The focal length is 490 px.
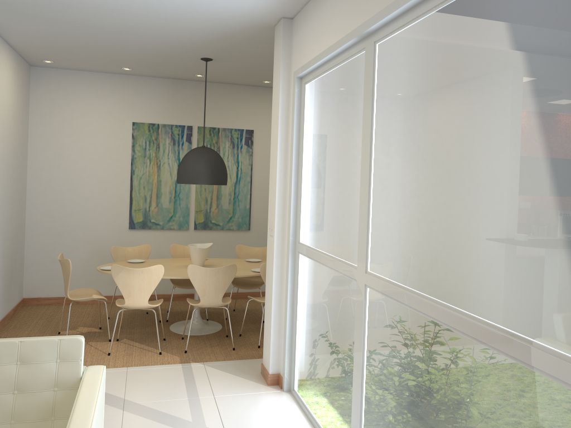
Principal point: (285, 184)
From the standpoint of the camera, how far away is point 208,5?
405 cm

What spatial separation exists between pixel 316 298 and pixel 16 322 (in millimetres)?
4093

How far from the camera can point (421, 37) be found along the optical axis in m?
2.37

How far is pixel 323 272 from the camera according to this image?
3.54 meters

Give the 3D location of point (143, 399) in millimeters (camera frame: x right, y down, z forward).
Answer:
(-1126, 1707, 3916)

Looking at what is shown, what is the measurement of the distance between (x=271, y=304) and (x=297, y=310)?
311 millimetres

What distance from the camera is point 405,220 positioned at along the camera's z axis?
2.45 meters

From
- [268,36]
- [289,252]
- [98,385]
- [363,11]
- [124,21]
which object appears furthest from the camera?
[268,36]

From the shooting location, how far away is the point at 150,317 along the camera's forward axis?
6242 mm

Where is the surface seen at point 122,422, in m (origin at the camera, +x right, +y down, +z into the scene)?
(-1.17, 1.71, 3.54)

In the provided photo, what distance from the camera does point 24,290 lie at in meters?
6.58

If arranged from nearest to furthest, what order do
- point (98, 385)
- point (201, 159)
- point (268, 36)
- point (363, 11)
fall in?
point (98, 385) → point (363, 11) → point (268, 36) → point (201, 159)

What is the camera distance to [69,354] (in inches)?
99.4

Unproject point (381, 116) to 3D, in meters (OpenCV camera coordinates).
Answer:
(0.53, -0.38, 2.75)

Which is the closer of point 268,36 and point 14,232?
point 268,36

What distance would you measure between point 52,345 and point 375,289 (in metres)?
1.71

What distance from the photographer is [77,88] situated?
22.0 feet

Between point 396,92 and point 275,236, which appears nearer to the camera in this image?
point 396,92

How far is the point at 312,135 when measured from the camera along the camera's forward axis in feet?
12.7

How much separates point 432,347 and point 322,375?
151cm

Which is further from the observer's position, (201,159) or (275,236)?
(201,159)

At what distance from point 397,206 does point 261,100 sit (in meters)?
5.17

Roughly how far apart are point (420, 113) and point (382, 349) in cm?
126
